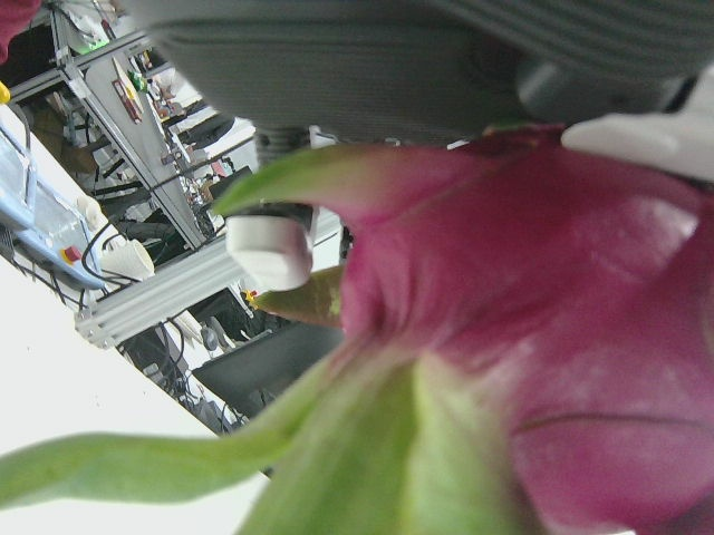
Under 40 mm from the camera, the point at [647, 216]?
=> no
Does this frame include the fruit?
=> yes
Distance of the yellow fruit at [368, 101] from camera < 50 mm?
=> I don't see any yellow fruit in this image.
